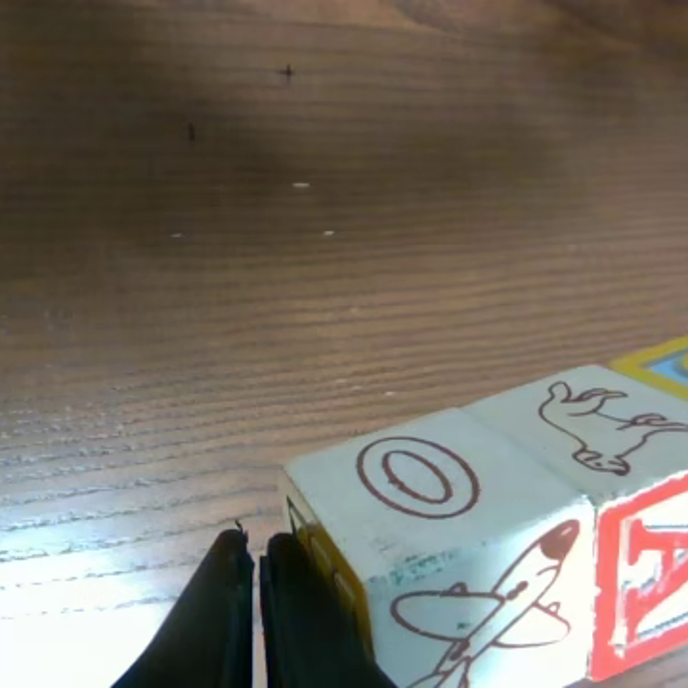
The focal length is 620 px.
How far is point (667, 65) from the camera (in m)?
0.261
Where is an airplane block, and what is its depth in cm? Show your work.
Position in the image: (444, 532)
Edges: (308, 548), (593, 548)
Size in the image = 593 - 308 = 285 px
Physical size ≈ 3.8 cm
Depth = focal length × physical size / size in the image = 620 × 3.8 / 285 = 8.3 cm
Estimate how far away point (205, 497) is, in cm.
19.0
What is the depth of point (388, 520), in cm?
8.1
